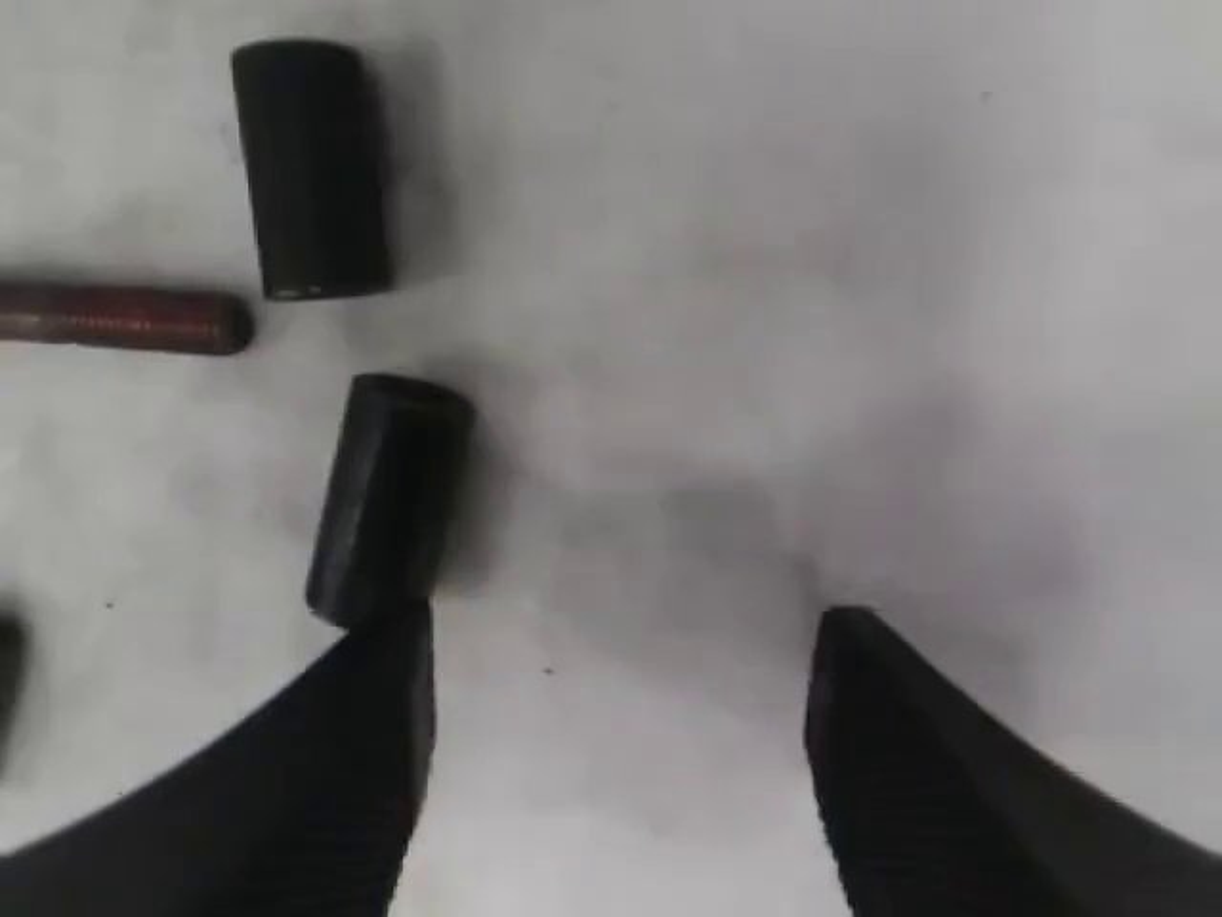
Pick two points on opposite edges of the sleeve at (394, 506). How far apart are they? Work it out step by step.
Real size ≈ 1.8 cm
Edge pixels: (328, 492), (454, 520)
Size in the image = √((454 − 328)² + (520 − 492)²) = 129 px
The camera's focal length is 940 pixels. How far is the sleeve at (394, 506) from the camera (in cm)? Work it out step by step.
Depth = focal length × real size / size in the image = 940 × 1.8 / 129 = 13.1 cm
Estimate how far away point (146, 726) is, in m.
0.164
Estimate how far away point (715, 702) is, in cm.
14.2
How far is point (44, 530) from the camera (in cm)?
16.3
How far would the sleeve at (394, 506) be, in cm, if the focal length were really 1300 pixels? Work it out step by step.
Depth = focal length × real size / size in the image = 1300 × 1.8 / 129 = 18.1 cm
